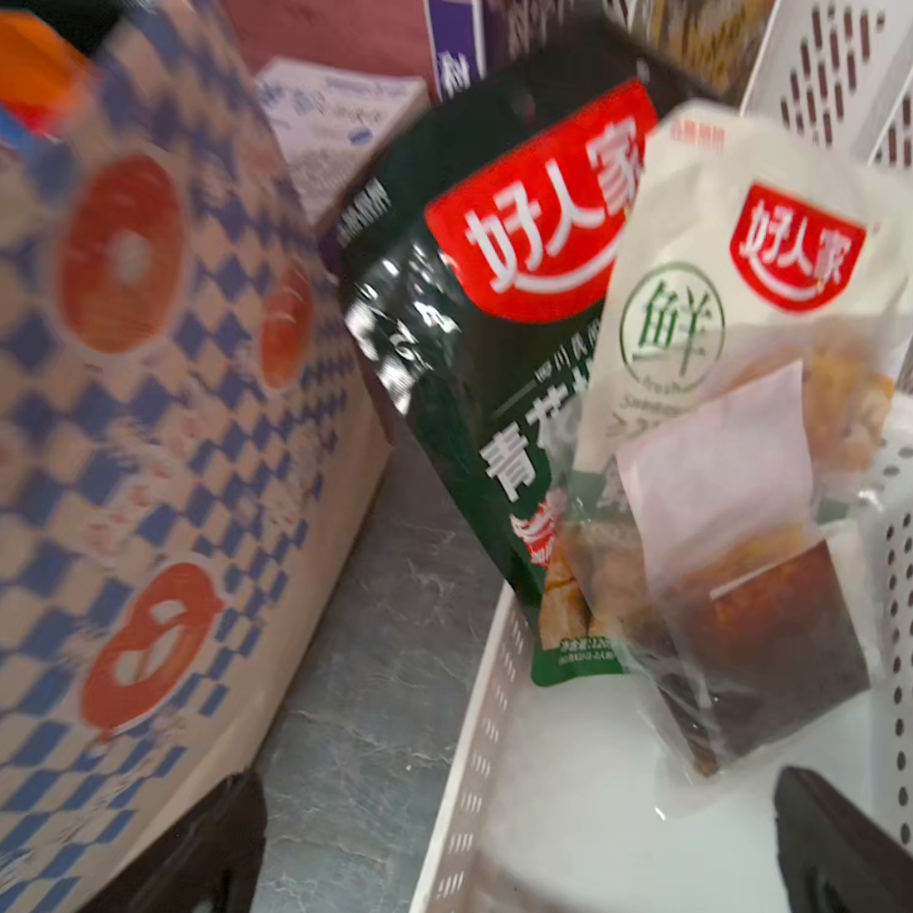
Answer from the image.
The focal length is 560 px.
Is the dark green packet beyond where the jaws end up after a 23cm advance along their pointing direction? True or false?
false

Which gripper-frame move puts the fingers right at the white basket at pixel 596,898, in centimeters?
right by 4.0; down by 19.7; forward by 9.6

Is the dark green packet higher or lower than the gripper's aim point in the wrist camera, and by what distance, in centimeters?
up by 8.1

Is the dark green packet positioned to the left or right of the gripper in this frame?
left

